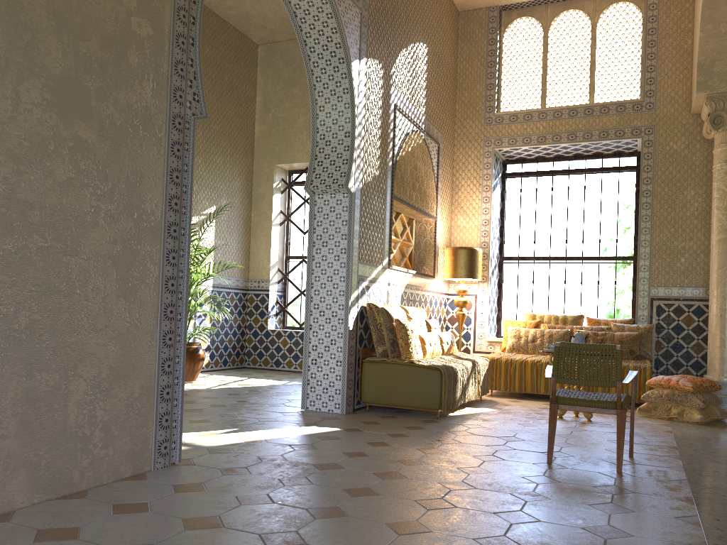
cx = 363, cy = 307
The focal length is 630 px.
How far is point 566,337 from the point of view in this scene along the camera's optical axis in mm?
11729

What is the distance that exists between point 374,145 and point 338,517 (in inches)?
255

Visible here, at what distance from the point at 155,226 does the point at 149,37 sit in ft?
5.07

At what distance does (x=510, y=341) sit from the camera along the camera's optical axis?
12.1 metres

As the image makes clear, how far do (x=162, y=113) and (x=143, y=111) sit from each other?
0.71 feet

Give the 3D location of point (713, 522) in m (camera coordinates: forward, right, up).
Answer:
(4.51, 2.51, -1.54)

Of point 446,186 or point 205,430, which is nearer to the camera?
point 205,430

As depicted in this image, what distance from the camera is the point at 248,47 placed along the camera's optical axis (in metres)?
15.1

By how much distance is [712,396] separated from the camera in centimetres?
957

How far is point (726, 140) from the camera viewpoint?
34.7 feet

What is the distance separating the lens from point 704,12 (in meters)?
10.1

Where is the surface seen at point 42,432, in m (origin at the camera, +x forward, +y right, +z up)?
(4.34, -2.22, -0.86)

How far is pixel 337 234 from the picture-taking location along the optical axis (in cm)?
889

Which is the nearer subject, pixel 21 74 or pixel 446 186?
pixel 21 74

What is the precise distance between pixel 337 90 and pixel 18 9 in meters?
5.19

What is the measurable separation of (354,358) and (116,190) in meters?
4.83

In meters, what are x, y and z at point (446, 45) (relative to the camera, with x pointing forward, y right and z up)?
(12.71, 1.69, 5.31)

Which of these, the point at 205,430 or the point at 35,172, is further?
the point at 205,430

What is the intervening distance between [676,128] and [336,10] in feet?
23.4

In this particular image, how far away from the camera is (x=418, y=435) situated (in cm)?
744

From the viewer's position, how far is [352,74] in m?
8.63

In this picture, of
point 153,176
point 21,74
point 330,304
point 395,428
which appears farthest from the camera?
point 330,304

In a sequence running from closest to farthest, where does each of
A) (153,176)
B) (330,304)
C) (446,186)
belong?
(153,176), (330,304), (446,186)
